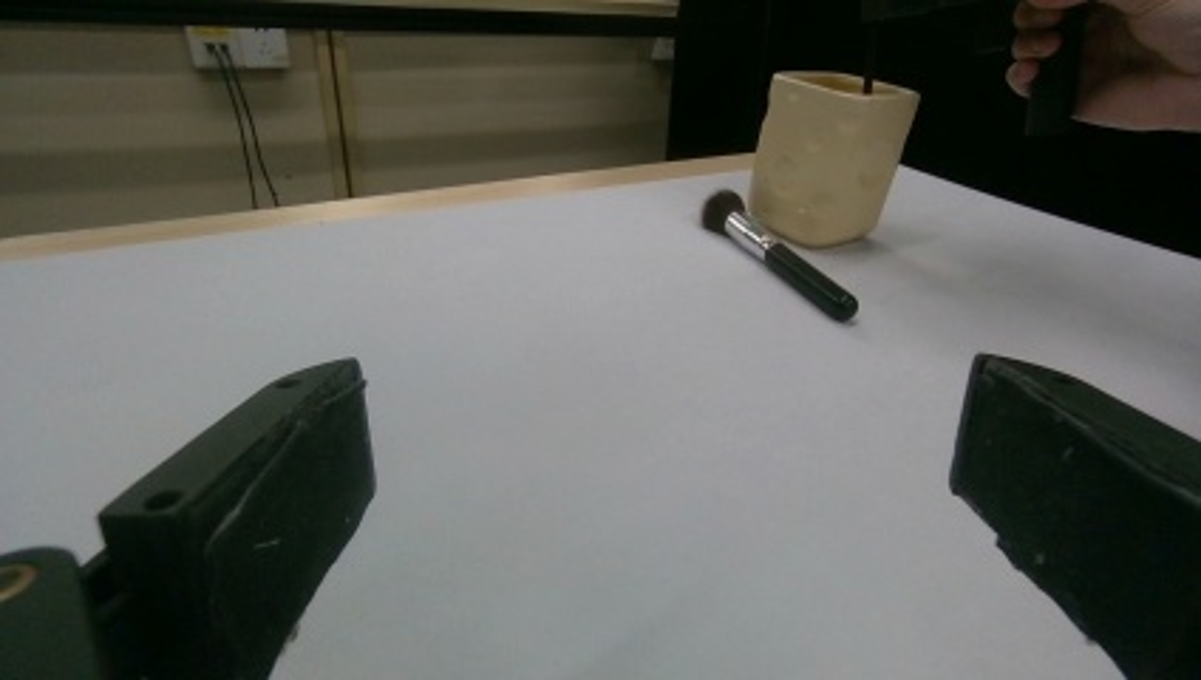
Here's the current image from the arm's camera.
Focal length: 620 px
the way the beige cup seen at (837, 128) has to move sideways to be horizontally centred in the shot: left.
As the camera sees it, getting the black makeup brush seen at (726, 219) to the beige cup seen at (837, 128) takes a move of 6.3 cm to the right, 5.0 cm up and 5.1 cm back.
